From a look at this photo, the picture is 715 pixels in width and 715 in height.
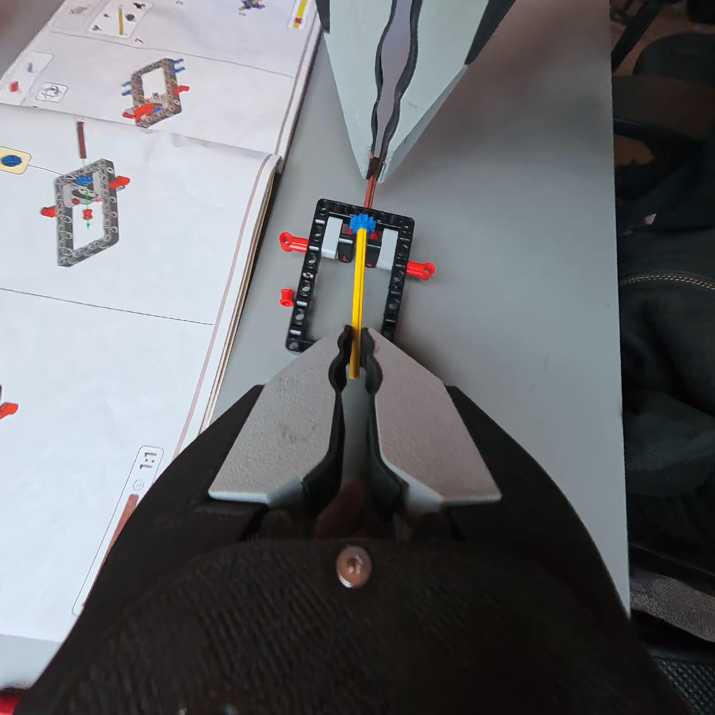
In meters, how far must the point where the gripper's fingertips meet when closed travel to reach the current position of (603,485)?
0.155

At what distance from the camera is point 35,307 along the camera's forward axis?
0.509 ft

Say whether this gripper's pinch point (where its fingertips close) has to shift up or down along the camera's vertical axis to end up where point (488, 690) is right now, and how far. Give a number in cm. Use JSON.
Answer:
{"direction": "down", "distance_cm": 5.8}

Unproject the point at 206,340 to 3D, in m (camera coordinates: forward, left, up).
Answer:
(0.160, 0.080, 0.009)

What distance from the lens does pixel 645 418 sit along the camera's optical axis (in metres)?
0.161

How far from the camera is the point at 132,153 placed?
7.34 inches

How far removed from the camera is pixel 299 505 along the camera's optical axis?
68 millimetres

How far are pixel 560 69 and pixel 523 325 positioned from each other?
0.925 feet

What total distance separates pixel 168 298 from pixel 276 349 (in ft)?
0.216

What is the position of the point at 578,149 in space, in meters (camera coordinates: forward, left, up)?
(0.248, -0.182, 0.172)

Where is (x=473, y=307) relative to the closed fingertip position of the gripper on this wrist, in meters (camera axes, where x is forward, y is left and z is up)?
(0.035, -0.073, 0.016)

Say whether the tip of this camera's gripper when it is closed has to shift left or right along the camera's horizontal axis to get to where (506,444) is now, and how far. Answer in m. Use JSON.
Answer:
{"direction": "right", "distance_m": 0.038}

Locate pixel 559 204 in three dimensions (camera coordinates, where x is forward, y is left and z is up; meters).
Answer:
(0.225, -0.152, 0.115)

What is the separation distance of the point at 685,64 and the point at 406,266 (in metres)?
1.144

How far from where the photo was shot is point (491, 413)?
0.166 m

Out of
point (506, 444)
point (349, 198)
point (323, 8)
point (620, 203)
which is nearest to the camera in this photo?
point (506, 444)

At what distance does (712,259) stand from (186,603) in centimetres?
29.0

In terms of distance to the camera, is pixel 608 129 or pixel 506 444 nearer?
pixel 506 444

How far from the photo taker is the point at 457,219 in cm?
21.0

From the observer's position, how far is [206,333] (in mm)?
161

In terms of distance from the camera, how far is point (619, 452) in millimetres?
166

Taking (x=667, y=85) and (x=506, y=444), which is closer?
(x=506, y=444)

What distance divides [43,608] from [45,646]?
1.3 cm

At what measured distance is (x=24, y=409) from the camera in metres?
0.141

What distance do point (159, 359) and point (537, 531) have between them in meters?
0.171

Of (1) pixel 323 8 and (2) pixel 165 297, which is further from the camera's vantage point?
(2) pixel 165 297

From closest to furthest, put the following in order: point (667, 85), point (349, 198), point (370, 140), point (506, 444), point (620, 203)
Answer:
point (506, 444) → point (370, 140) → point (349, 198) → point (620, 203) → point (667, 85)
